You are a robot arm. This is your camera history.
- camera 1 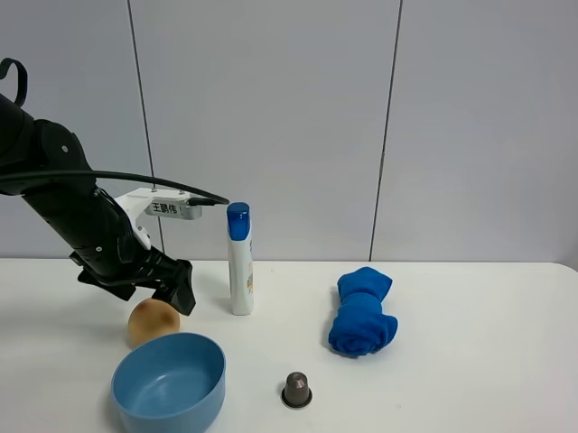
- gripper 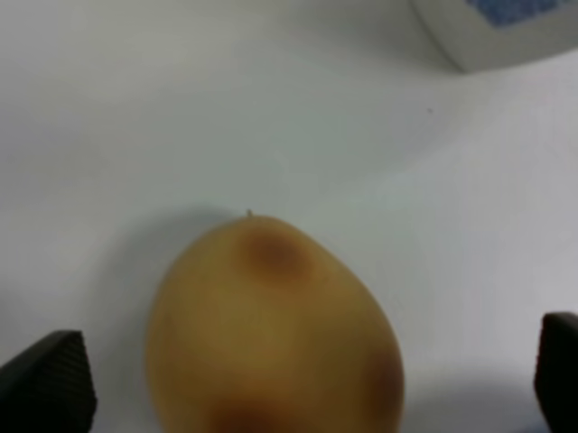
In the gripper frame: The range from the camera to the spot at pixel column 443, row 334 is 18.6 cm.
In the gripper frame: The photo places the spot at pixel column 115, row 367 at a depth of 17.7 cm.
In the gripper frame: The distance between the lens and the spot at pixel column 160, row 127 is 18.5 cm.
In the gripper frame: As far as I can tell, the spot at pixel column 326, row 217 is 18.7 cm from the camera.
